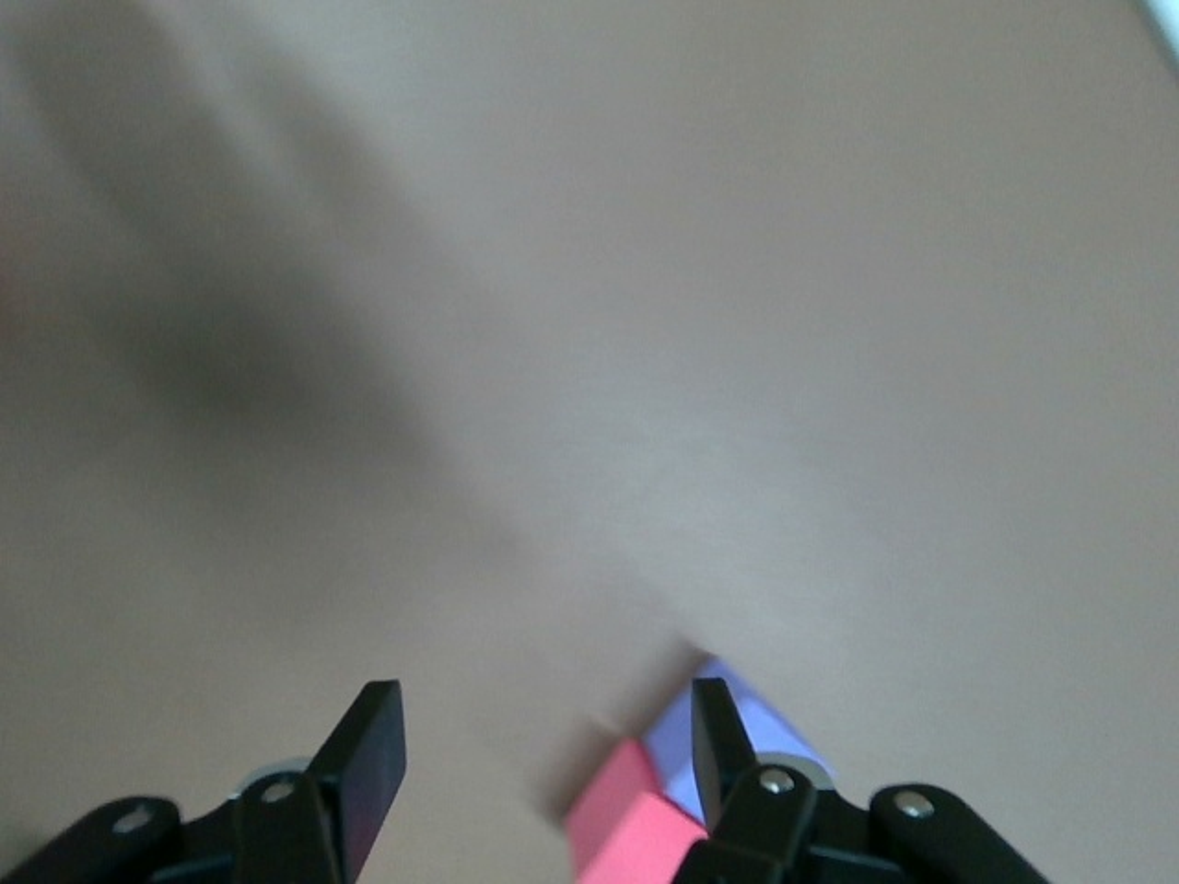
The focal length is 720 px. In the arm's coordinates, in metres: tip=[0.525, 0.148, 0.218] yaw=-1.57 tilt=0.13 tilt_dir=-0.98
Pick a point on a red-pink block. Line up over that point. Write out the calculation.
Red-pink block: pixel (632, 837)
Going straight down, the gripper lands at: (524, 539)
Offset right in the image ≈ 0.048 m
Offset up in the image ≈ -0.134 m
Image right, in the arm's axes = (cos(yaw), sin(yaw)) = (cos(-1.57), sin(-1.57)) = (0.001, -1.000)
Image up, in the arm's axes = (-sin(yaw), cos(yaw)) = (1.000, 0.001)
Move = offset right × image right + offset up × image up = 0.048 × (0.001, -1.000) + (-0.134) × (1.000, 0.001) = (-0.134, -0.048) m
Target = tip + move = (0.525, 0.148) + (-0.134, -0.048) = (0.391, 0.100) m
Distance to move = √((-0.134)² + (-0.048)²) = 0.142 m
Already lined up (within 0.02 m)? 0.142 ≥ 0.02, so no
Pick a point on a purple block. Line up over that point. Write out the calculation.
Purple block: pixel (770, 735)
Going straight down, the gripper lands at: (524, 539)
Offset right in the image ≈ 0.117 m
Offset up in the image ≈ -0.091 m
Image right, in the arm's axes = (cos(yaw), sin(yaw)) = (cos(-1.57), sin(-1.57)) = (0.001, -1.000)
Image up, in the arm's axes = (-sin(yaw), cos(yaw)) = (1.000, 0.001)
Move = offset right × image right + offset up × image up = 0.117 × (0.001, -1.000) + (-0.091) × (1.000, 0.001) = (-0.091, -0.117) m
Target = tip + move = (0.525, 0.148) + (-0.091, -0.117) = (0.434, 0.031) m
Distance to move = √((-0.091)² + (-0.117)²) = 0.148 m
Already lined up (within 0.02 m)? 0.148 ≥ 0.02, so no
